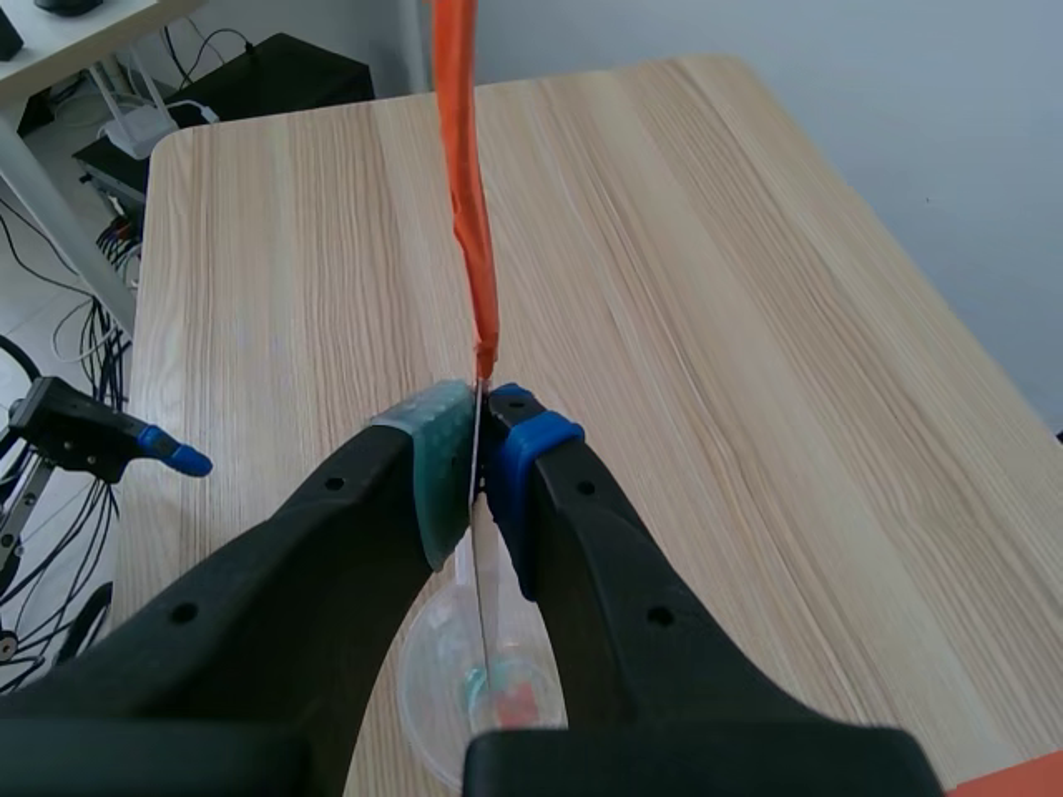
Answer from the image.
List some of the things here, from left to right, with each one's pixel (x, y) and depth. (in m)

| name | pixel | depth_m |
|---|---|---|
| white desk | [55, 47] | 0.779 |
| white power adapter | [138, 130] | 1.159 |

